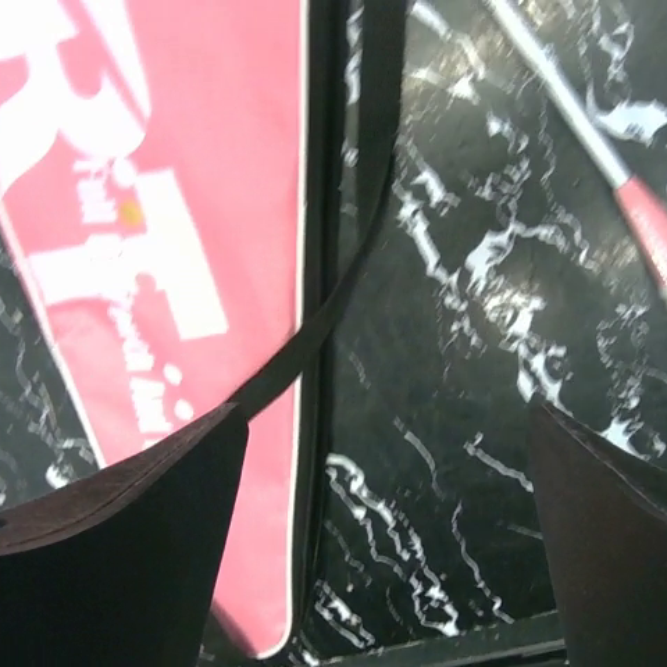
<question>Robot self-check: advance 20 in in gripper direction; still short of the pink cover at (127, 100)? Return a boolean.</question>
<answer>false</answer>
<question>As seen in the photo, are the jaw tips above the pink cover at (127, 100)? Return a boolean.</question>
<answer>False.</answer>
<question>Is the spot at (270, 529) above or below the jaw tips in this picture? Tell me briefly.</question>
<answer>In the picture, the spot at (270, 529) is below the jaw tips.</answer>
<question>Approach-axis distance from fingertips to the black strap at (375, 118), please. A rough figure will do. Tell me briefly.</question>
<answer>Close to 6 in.</answer>
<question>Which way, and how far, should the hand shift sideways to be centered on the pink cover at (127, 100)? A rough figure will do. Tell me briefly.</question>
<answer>Maybe 5 in left.</answer>
